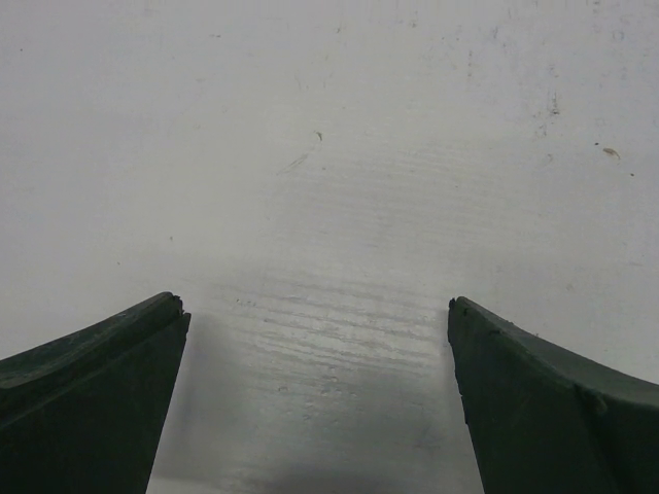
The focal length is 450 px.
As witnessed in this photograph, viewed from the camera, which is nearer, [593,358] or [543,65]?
[593,358]

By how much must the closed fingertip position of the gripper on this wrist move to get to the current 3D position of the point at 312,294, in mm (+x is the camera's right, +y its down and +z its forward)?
(-1, -1, 20)

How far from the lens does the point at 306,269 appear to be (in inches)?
6.80

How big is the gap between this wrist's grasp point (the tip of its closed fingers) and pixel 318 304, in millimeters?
19

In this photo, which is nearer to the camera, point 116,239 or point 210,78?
point 116,239

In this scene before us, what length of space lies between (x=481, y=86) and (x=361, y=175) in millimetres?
65

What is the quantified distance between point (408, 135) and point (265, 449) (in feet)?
0.438

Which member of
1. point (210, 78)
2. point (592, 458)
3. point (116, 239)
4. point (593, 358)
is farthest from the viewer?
point (210, 78)

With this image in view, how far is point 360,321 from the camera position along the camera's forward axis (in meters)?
0.164

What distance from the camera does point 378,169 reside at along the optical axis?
183mm

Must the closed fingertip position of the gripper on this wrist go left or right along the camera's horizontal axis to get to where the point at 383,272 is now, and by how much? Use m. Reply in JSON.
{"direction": "right", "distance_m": 0.026}

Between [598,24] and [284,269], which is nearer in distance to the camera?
[284,269]

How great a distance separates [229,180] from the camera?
18.8 cm

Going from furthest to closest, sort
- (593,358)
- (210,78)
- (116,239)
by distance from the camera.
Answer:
(210,78) → (116,239) → (593,358)

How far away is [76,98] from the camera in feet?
0.684

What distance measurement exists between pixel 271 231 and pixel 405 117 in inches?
2.92

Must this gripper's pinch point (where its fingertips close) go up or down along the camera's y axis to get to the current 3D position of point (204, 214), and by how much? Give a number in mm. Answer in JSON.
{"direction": "up", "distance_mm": 32}

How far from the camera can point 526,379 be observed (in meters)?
0.088

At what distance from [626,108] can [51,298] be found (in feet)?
0.809

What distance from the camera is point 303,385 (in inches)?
6.28

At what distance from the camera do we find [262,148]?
191 millimetres

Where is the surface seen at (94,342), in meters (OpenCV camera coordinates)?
(-0.052, 0.021, 0.098)

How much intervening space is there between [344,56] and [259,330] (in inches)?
5.00

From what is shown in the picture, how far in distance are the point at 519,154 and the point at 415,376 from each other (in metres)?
0.097

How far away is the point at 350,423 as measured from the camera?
0.505 ft

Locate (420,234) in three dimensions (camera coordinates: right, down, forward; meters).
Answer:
(0.035, -0.005, 0.173)

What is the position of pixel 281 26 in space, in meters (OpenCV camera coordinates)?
(-0.023, -0.104, 0.210)
